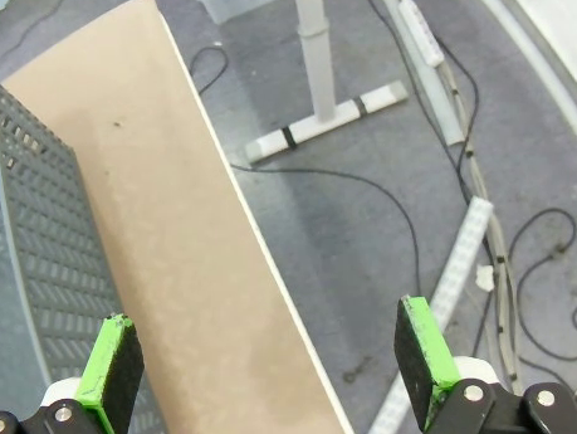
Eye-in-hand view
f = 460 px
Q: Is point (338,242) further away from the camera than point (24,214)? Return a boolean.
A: True
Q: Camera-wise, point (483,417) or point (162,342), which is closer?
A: point (483,417)
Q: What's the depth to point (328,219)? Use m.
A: 1.253
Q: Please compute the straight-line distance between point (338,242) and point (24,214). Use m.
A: 1.037
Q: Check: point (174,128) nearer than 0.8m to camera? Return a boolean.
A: True
